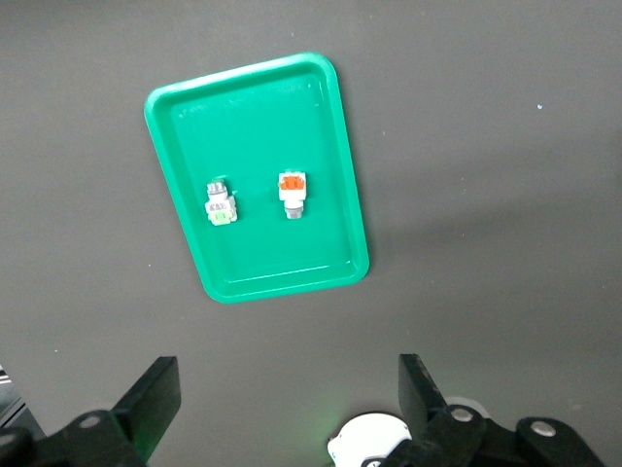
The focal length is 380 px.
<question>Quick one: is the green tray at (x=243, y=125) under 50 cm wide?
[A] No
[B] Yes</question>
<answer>B</answer>
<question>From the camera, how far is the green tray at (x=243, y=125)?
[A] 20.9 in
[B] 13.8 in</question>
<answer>A</answer>
